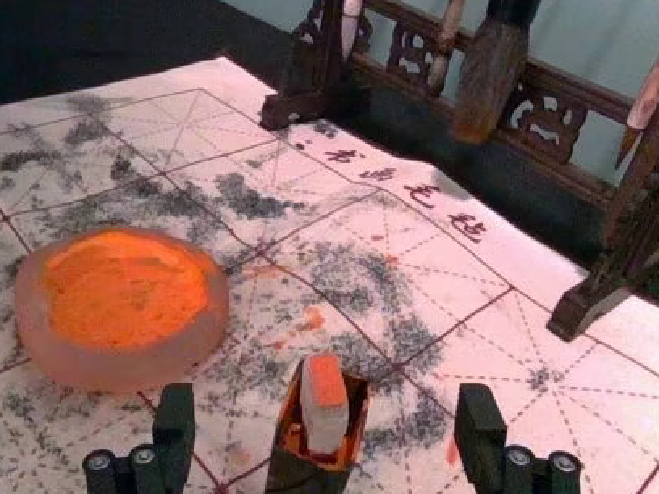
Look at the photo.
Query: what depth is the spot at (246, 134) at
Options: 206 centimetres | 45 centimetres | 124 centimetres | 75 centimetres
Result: 45 centimetres
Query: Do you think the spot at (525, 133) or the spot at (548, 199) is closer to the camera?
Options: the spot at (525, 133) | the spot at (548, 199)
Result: the spot at (525, 133)
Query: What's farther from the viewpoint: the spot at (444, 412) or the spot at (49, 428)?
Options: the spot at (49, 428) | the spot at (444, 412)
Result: the spot at (444, 412)
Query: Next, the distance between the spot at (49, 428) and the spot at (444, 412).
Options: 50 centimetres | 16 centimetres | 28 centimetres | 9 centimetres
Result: 16 centimetres
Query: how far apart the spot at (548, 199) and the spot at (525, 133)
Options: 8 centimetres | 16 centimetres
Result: 8 centimetres
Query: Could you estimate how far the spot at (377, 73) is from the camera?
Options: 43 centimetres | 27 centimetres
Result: 43 centimetres
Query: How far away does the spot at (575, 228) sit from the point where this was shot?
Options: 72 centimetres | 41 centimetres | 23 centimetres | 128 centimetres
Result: 41 centimetres
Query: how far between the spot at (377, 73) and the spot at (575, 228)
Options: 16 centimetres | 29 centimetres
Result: 16 centimetres
